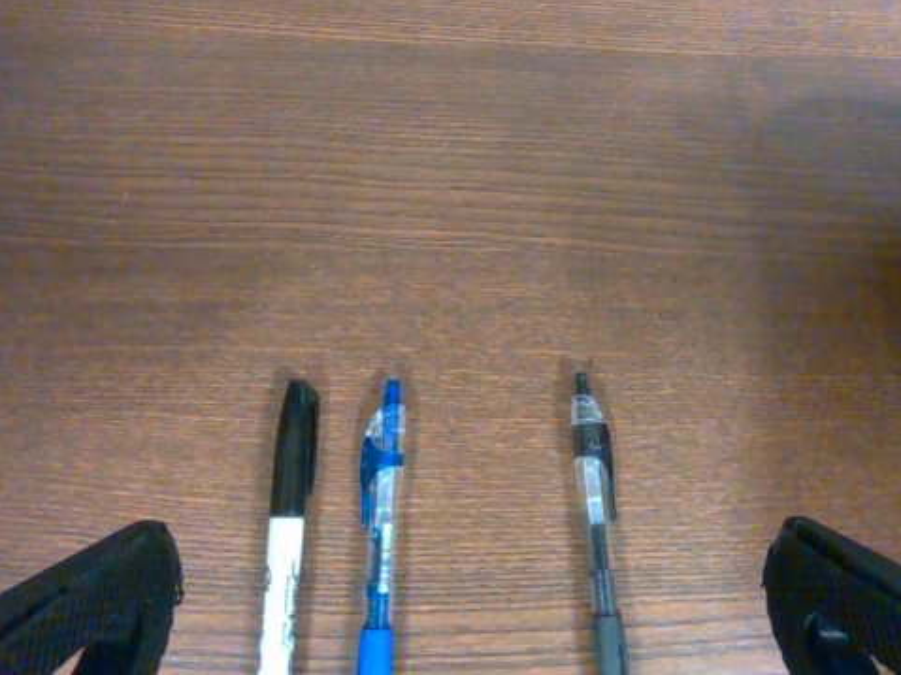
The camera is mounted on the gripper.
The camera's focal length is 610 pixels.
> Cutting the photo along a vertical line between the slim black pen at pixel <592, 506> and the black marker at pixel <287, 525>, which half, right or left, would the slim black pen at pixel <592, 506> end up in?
Right.
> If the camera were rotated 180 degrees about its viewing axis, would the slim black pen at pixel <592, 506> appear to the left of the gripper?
Yes.
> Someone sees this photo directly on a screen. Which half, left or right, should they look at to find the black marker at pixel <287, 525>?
Left.
